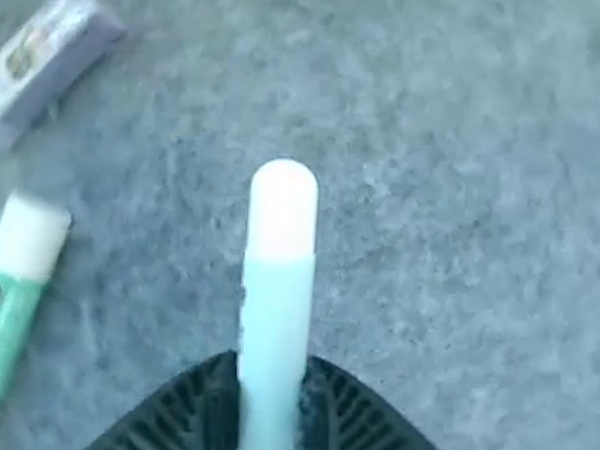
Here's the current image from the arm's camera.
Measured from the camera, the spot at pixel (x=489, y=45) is 17.3 cm away.
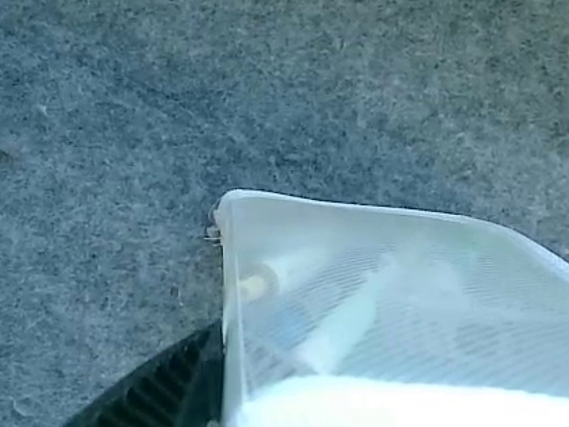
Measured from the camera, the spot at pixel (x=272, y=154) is 28.2 cm away.
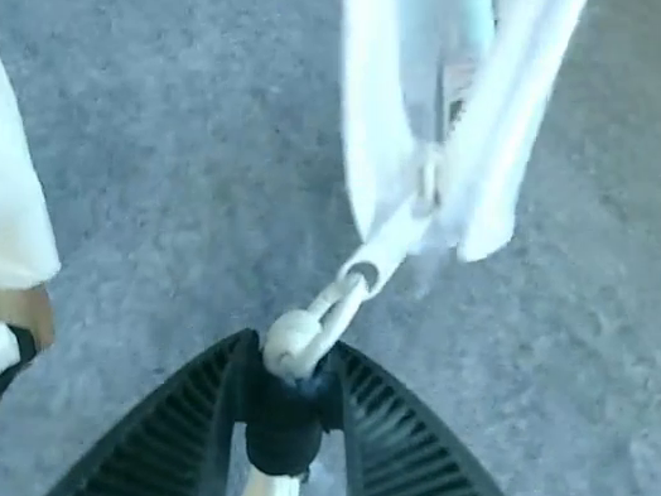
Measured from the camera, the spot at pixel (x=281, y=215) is 25.2 cm away.
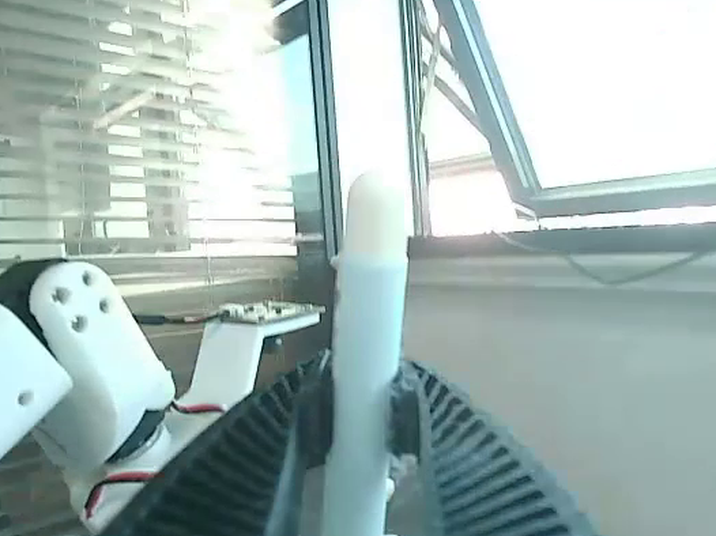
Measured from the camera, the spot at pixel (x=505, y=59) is 84.9 cm away.
